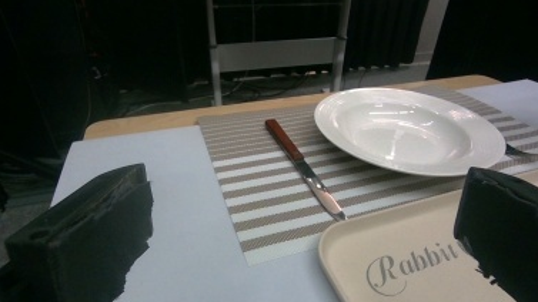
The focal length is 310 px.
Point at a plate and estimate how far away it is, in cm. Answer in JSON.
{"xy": [401, 128], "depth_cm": 41.4}
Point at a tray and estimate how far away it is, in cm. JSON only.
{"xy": [413, 289], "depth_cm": 22.3}
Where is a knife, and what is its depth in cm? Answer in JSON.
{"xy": [323, 195], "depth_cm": 30.7}
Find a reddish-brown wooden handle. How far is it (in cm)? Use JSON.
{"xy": [273, 126], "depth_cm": 40.7}
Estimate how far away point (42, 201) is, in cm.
124.6
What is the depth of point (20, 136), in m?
1.226
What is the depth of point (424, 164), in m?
0.346
